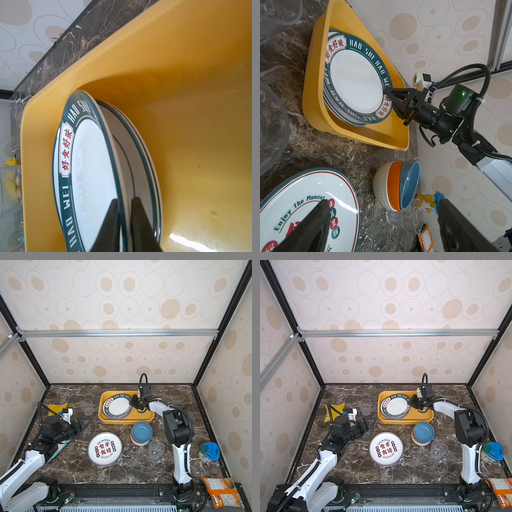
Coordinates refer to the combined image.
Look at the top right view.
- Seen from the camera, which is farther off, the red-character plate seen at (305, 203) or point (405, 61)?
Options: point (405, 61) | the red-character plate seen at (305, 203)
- point (405, 61)
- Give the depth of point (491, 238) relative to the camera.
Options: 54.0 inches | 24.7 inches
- 24.7 inches
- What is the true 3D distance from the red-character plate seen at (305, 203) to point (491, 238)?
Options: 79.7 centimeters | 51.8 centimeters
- 79.7 centimeters
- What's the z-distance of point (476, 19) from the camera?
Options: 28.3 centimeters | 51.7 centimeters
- 51.7 centimeters
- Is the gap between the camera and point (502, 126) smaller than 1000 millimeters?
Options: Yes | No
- Yes
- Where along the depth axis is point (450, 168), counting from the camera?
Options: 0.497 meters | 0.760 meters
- 0.760 meters
